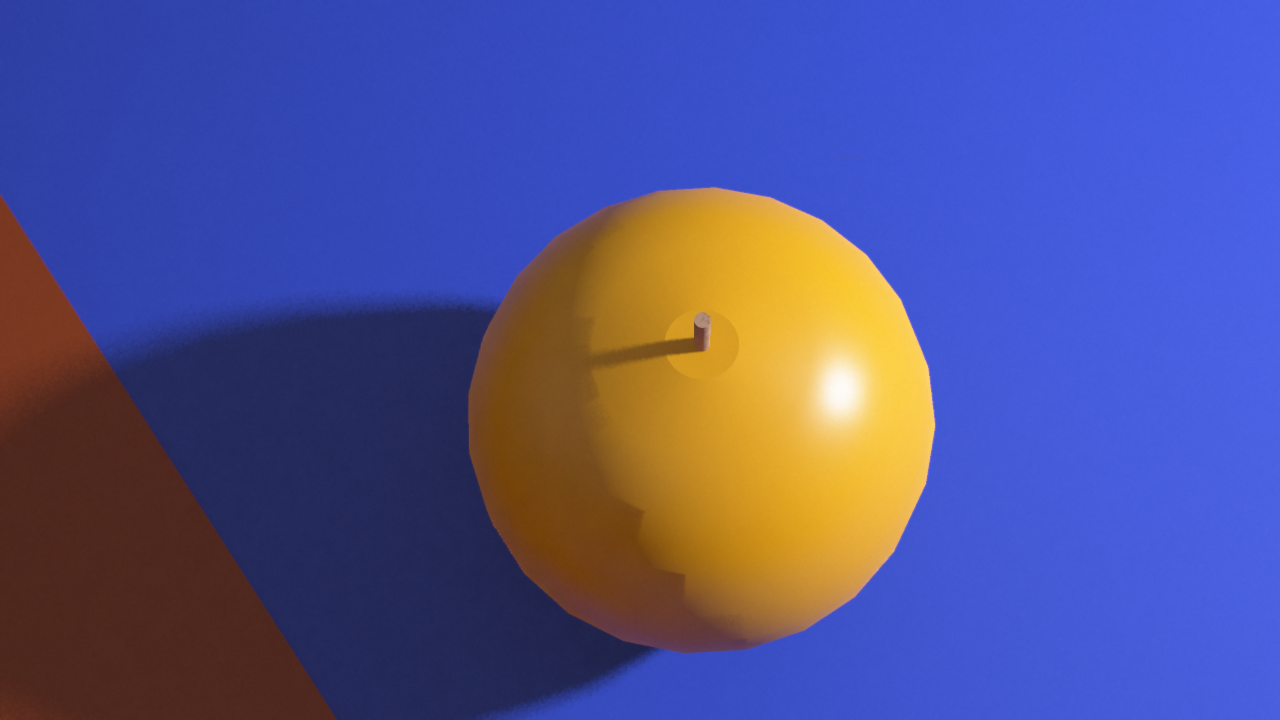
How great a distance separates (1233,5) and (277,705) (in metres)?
0.24

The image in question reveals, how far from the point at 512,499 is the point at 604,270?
40mm

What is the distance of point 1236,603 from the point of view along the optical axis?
1.065ft

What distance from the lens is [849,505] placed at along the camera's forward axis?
0.27 metres

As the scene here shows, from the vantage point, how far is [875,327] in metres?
0.28

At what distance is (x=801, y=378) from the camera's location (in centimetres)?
26.6

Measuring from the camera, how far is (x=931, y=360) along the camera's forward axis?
1.125 feet

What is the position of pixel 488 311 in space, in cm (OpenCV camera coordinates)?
(-3.1, -1.0, 34.9)

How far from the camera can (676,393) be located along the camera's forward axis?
10.39 inches

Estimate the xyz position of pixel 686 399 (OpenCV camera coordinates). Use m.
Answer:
(0.007, 0.006, 0.264)

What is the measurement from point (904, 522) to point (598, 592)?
5.3 cm

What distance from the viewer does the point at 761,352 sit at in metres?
0.27

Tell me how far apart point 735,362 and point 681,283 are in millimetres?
16

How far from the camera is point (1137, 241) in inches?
13.81

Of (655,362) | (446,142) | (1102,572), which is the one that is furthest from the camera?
(446,142)

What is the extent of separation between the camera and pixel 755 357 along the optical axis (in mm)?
266

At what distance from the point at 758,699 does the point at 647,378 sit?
85mm

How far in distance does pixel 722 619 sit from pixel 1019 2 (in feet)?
0.55

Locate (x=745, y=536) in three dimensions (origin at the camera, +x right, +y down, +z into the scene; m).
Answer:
(0.016, 0.027, 0.265)

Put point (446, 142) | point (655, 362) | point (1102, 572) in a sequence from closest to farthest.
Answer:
point (655, 362), point (1102, 572), point (446, 142)

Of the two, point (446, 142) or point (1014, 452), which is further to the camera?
point (446, 142)

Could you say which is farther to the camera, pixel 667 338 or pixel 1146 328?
pixel 1146 328
